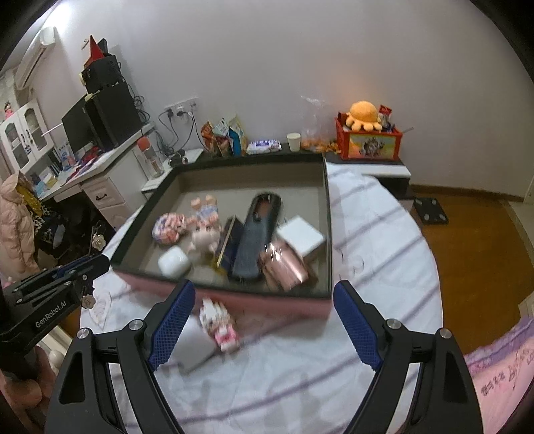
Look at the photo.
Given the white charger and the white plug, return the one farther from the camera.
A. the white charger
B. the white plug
A.
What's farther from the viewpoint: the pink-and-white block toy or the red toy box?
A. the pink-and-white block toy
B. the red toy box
B.
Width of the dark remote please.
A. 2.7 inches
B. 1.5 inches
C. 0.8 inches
B.
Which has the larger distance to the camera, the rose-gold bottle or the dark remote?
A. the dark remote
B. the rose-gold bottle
A.
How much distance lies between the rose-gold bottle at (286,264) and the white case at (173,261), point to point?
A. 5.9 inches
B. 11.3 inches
A.
